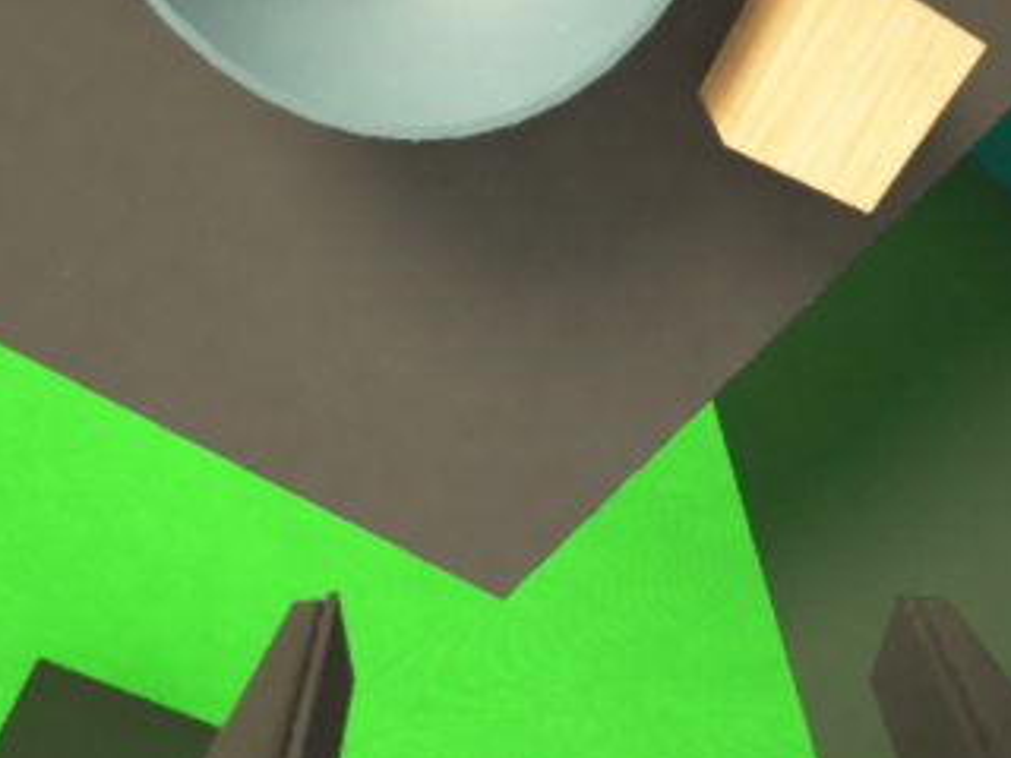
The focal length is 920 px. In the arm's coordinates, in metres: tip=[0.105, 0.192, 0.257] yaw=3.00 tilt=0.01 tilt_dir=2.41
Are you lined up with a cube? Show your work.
Cube: at (832, 74)
Going straight down, the gripper lands at: (560, 121)
Error right in the picture ≈ 0.062 m
Error up in the picture ≈ 0.024 m
Picture right, in the arm's axes = (cos(yaw), sin(yaw)) = (cos(3.00), sin(3.00)) = (-0.990, 0.141)
Picture up, in the arm's axes = (-sin(yaw), cos(yaw)) = (-0.141, -0.990)
Move = error right × picture right + error up × picture up = 0.062 × (-0.990, 0.141) + 0.024 × (-0.141, -0.990) = (-0.065, -0.015) m
Goal = tip + move = (0.105, 0.192) + (-0.065, -0.015) = (0.040, 0.177) m
Distance to move = √((-0.065)² + (-0.015)²) = 0.067 m
Lined up (within 0.02 m)? 0.067 ≥ 0.02, so no
